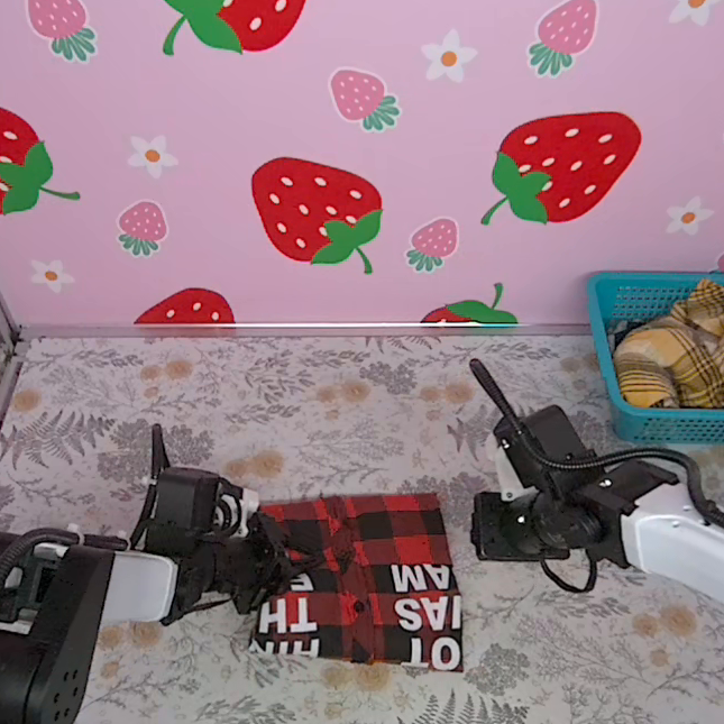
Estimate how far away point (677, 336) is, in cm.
106.3
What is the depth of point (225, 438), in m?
1.109
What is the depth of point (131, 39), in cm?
93.5
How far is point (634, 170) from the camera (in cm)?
106.8
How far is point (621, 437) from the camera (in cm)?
109.9
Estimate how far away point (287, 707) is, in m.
0.883
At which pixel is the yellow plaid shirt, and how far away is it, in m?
(717, 350), 1.076 m
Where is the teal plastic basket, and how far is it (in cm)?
(686, 351), 106.1 cm
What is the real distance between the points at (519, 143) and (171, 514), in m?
0.636
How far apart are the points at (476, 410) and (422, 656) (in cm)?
38.3
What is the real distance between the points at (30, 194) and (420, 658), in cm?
76.9
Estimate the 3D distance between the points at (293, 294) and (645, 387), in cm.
51.8
